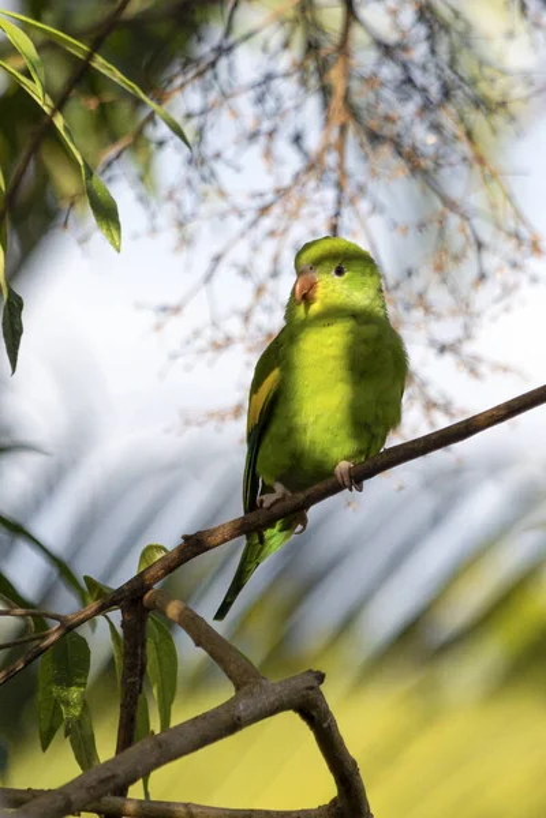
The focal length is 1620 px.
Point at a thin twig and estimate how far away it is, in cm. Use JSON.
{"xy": [131, 672], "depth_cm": 80.2}
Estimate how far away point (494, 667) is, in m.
1.000
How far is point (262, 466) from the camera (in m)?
1.138
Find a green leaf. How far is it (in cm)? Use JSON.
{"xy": [161, 667], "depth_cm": 85.3}
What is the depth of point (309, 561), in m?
1.114
